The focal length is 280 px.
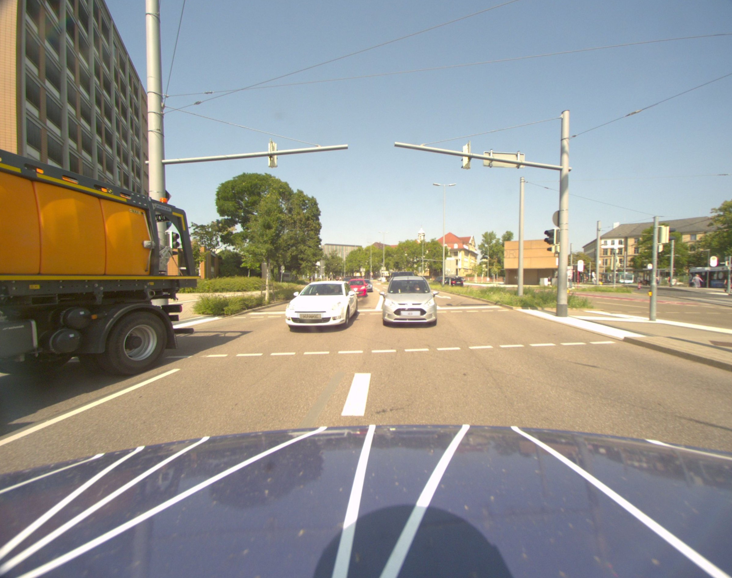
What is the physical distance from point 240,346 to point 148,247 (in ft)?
10.4

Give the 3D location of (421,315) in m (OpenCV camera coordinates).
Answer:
(1.77, 0.84, 8.67)

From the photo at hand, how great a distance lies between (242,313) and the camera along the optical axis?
13.3m

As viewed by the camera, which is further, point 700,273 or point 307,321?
point 700,273

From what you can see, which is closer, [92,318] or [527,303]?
[92,318]

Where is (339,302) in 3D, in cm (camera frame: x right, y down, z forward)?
(-78, 42, 853)

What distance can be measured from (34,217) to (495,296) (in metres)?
17.9

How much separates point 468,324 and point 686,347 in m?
4.98

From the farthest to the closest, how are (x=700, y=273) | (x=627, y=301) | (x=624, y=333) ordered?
(x=700, y=273)
(x=627, y=301)
(x=624, y=333)

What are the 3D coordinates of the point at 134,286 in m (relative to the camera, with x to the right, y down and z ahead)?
(-3.88, -0.05, 4.75)

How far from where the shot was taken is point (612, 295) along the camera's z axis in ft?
72.9

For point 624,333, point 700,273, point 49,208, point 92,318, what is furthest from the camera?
point 700,273

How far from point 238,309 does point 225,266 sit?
40461 millimetres

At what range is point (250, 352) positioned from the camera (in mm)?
6574

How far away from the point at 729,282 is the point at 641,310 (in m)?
26.6

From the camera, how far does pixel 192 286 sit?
6.06 metres

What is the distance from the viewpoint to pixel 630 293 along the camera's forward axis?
77.5 ft

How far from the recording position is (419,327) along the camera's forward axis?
9.13m

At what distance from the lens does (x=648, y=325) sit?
8877 millimetres

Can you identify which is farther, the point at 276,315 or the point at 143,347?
the point at 276,315

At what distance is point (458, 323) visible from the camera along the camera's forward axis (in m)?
9.62

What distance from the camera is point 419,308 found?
335 inches

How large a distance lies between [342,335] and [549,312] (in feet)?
31.3
